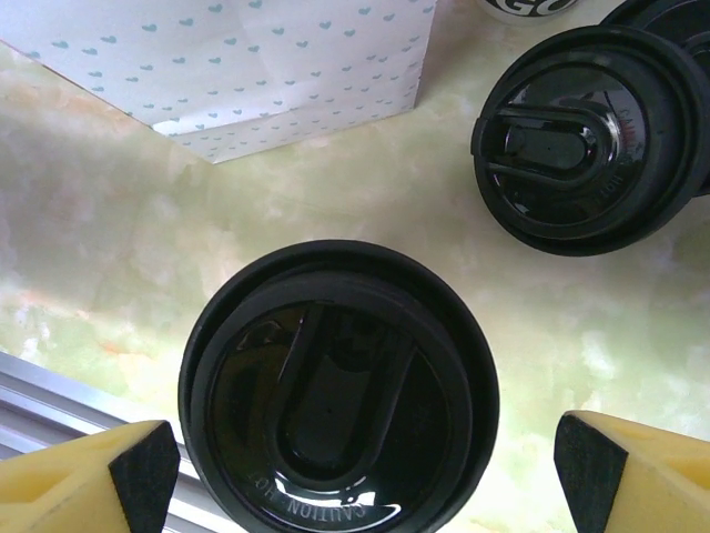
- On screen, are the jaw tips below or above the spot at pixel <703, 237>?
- below
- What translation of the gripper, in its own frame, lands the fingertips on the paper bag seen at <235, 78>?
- 1.7 inches to the left, 2.7 inches up, 3.4 inches forward
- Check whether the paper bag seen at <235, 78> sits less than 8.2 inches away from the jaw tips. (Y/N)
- Y
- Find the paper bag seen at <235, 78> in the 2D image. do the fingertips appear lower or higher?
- lower
